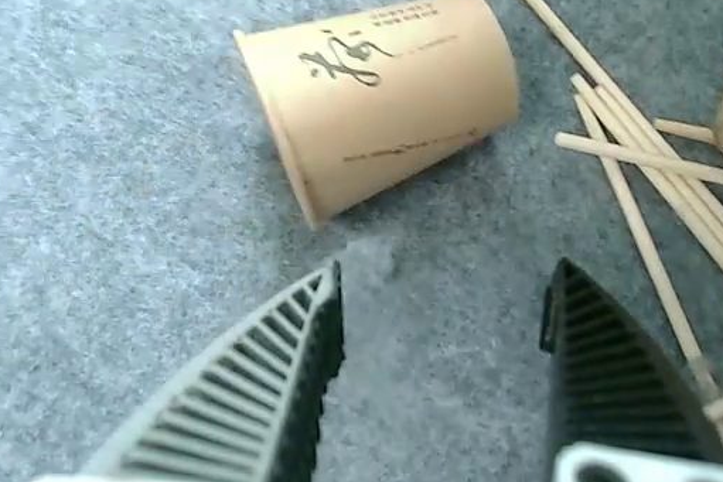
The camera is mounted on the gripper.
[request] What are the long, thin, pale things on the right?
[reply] They are thin wooden sticks.
[request] How much does the tan paper cup at [379, 91] measure along its longest side? No need to be exact.
[reply] 8 cm
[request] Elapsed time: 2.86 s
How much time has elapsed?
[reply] 2.86 s
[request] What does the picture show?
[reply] A robot gripper's two ribbed fingers reach over a grey, felt-like surface with a tan paper cup on its side and some thin wooden sticks.
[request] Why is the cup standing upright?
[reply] It isn't upright; the cup is lying on its side.
[request] the tan paper cup at [379, 91] how wide
No need to be exact.
[reply] 5 cm
